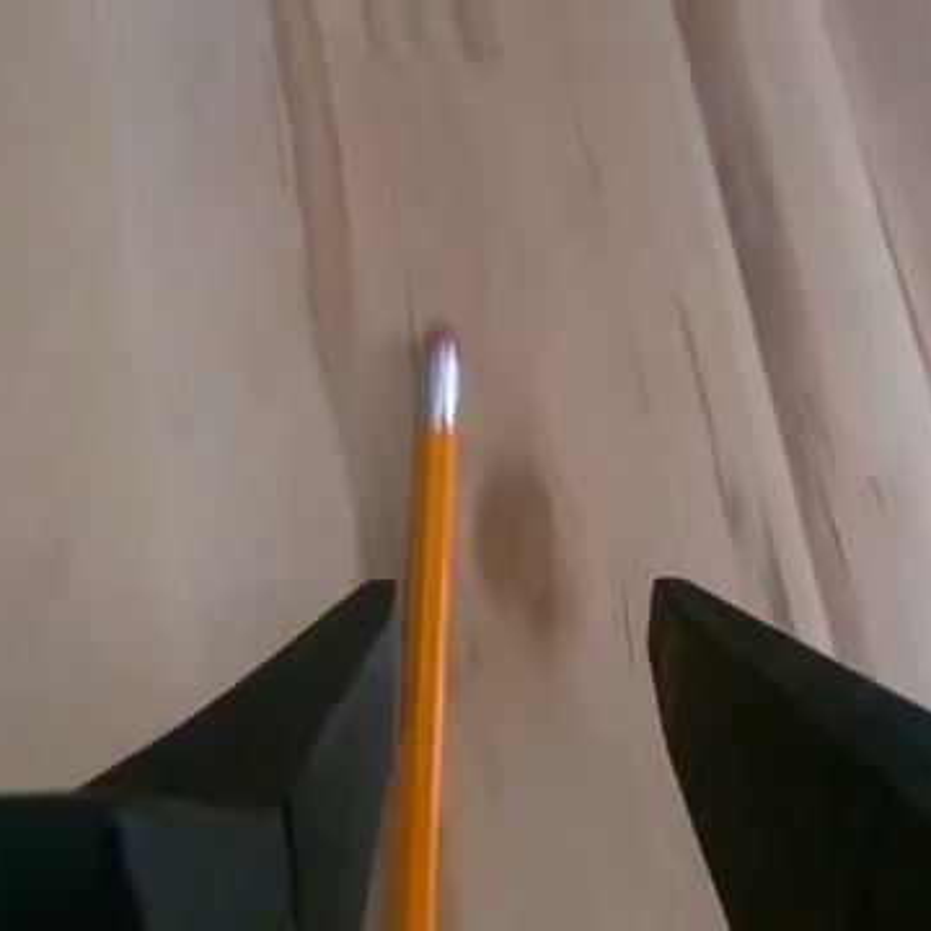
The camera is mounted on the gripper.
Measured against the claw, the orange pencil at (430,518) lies left.
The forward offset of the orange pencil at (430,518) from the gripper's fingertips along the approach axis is 5cm.
